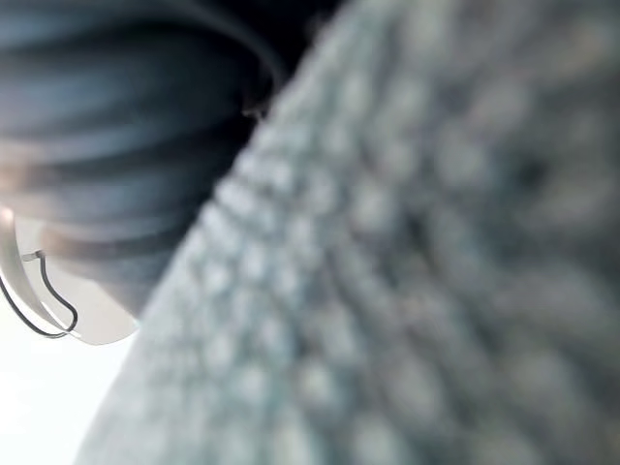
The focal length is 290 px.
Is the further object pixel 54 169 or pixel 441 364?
pixel 54 169

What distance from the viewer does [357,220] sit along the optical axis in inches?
2.47

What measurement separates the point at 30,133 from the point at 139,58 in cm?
3.3

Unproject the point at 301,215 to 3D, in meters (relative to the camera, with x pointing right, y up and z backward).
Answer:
(0.000, 0.007, -0.068)

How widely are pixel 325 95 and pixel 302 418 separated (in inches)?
2.59

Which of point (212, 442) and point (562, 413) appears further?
point (212, 442)

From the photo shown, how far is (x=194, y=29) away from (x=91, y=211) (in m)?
0.057

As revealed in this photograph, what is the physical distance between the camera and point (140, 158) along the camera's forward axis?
0.080 meters

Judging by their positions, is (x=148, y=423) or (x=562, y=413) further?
(x=148, y=423)

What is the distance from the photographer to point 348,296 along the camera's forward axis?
61 mm

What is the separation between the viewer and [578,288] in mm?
44

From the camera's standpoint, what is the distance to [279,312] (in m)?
0.064

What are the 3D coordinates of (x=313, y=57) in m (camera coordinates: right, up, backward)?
(0.002, 0.040, -0.062)

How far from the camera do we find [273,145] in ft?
0.204

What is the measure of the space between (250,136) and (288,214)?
0.105 ft

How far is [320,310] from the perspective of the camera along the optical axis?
6.1 centimetres

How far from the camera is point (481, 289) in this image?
52 mm

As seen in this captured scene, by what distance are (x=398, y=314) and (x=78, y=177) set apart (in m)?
0.087

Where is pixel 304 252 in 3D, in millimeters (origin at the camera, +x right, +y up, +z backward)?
(1, -1, -66)

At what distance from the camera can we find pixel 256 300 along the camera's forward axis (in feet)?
0.214
